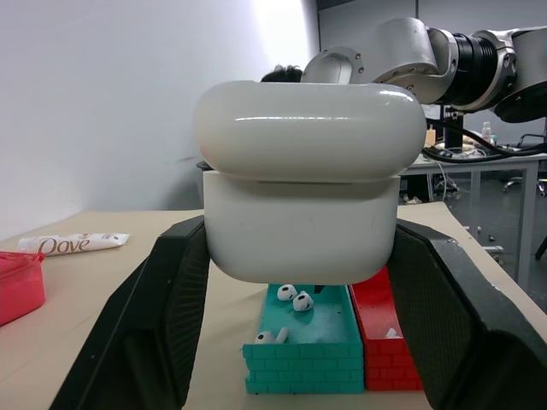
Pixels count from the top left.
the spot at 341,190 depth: 82 millimeters
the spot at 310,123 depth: 71 millimeters
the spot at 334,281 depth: 88 millimeters
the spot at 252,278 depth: 90 millimeters
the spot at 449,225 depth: 516 millimeters
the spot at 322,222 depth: 84 millimeters
